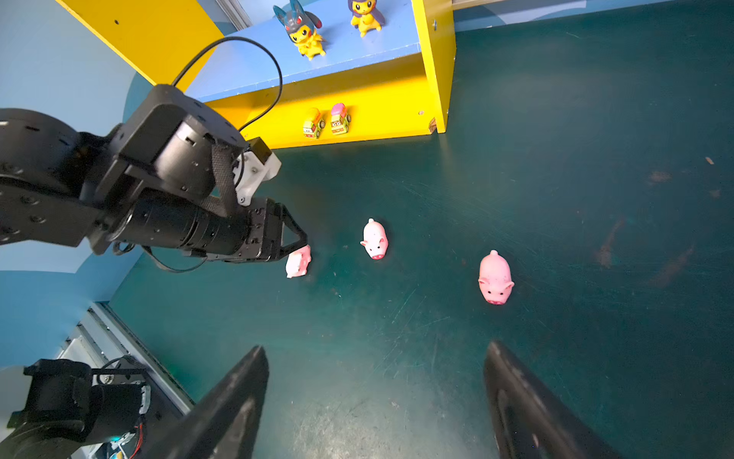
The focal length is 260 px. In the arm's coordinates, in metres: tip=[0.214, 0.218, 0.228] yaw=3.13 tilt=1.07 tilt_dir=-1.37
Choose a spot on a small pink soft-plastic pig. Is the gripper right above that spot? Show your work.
Small pink soft-plastic pig: at (495, 281)
Spot straight below the gripper: (446, 382)
Offset right in the picture ≈ 0.067 m
Offset up in the picture ≈ 0.084 m
Picture right, in the arm's axes = (cos(yaw), sin(yaw)) = (cos(3.13), sin(3.13)) = (-1.000, 0.012)
Picture up, in the arm's axes = (-sin(yaw), cos(yaw)) = (-0.012, -1.000)
Move = offset right × picture right + offset up × picture up = 0.067 × (-1.000, 0.012) + 0.084 × (-0.012, -1.000) = (-0.068, -0.083) m
Target = tip + move = (0.214, 0.218) + (-0.068, -0.083) = (0.146, 0.135) m
Distance to move = √((-0.068)² + (-0.083)²) = 0.107 m
Lined up (within 0.02 m)? 0.107 ≥ 0.02, so no
